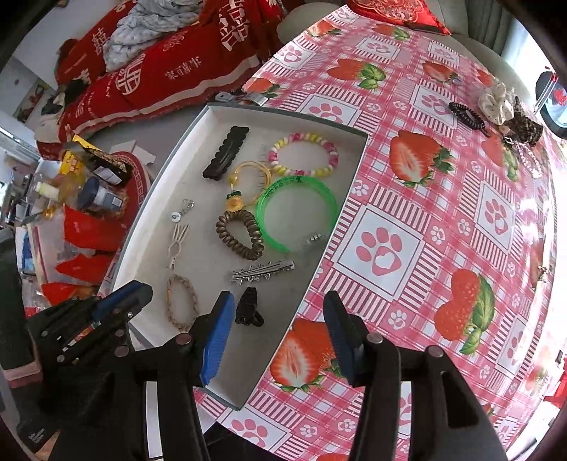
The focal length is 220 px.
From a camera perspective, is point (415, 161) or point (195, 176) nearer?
point (415, 161)

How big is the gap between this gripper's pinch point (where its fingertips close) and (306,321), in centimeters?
8.0

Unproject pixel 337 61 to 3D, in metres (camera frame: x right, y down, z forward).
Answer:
(0.098, -0.299, 0.258)

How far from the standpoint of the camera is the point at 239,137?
0.798 feet

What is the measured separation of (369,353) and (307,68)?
377mm

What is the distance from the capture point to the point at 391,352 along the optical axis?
0.220 ft

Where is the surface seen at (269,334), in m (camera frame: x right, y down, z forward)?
(-0.007, 0.087, 0.193)

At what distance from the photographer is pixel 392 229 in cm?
19.3

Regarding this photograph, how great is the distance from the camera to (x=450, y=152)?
19.1 cm

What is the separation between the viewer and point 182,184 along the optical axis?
0.838 feet

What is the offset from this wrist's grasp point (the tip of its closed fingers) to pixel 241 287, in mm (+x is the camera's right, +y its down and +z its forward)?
(-36, 8, 79)

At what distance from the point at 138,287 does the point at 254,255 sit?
0.113 meters

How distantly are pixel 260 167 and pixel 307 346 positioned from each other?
0.187 meters

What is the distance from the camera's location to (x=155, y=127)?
3.601 ft

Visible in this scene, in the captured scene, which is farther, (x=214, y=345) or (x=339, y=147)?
(x=339, y=147)

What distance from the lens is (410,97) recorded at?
0.711 ft

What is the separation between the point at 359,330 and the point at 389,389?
35mm

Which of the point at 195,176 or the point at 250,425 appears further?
the point at 195,176

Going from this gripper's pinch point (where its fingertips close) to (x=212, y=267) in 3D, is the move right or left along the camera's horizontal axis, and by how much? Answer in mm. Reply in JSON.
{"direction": "left", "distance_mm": 69}

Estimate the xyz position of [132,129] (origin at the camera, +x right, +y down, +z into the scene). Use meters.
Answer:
(-1.055, -0.819, 1.167)

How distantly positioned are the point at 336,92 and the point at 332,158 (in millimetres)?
125

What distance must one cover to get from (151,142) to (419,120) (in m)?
1.373

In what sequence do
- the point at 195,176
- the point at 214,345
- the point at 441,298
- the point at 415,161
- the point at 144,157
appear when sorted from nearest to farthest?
the point at 214,345 → the point at 441,298 → the point at 415,161 → the point at 195,176 → the point at 144,157

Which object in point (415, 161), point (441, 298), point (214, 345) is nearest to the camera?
point (214, 345)

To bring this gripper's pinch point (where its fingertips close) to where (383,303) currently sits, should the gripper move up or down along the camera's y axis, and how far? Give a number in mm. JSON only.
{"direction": "down", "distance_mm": 21}

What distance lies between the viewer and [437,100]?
20.7cm

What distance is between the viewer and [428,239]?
18.1 centimetres
